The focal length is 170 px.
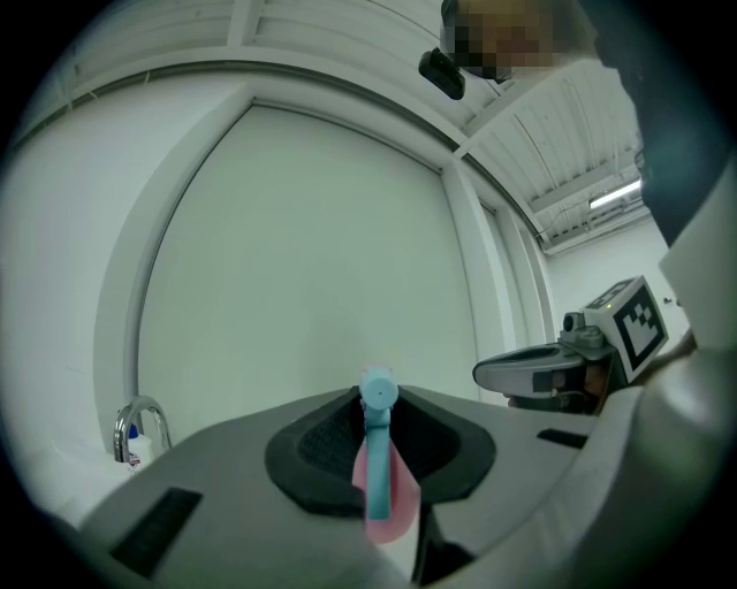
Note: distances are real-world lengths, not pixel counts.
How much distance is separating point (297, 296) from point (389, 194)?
0.764m

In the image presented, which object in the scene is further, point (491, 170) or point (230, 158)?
point (491, 170)

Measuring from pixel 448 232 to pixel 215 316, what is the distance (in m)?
1.305

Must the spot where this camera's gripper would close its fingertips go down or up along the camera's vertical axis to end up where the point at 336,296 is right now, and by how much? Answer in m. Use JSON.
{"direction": "up", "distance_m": 0.052}

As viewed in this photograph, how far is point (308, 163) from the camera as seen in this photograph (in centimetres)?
69.5

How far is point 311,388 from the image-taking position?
1.596 feet

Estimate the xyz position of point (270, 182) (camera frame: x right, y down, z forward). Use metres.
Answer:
(-0.415, -0.471, 0.585)

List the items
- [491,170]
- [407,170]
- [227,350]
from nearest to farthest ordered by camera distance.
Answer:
[227,350] → [407,170] → [491,170]

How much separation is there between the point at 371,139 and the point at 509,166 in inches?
65.20

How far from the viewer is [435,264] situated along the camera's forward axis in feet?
3.055

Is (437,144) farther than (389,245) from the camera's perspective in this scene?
Yes

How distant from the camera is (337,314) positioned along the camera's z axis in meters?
0.592

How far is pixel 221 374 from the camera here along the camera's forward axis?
376mm

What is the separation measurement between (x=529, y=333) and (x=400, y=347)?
163.2 centimetres

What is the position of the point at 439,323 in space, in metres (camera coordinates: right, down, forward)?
(0.340, 0.139, 0.824)

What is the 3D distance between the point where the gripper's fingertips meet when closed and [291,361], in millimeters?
469

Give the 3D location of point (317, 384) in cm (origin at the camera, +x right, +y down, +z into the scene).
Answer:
(-16.7, 27.9, 49.8)

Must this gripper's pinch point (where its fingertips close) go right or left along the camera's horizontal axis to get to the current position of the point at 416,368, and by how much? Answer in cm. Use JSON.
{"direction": "right", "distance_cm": 18.4}

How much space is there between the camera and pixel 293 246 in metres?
0.573

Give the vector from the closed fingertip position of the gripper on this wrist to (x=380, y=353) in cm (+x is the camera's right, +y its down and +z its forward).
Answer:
(2.9, 16.3, 52.1)

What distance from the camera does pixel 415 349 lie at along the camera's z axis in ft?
2.344

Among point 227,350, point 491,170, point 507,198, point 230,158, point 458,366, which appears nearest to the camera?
point 227,350

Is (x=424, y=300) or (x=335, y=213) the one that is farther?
(x=424, y=300)

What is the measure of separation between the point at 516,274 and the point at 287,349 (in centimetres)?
213.3

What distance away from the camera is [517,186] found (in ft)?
5.361

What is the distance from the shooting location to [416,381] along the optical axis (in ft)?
2.220

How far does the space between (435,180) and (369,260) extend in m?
1.159
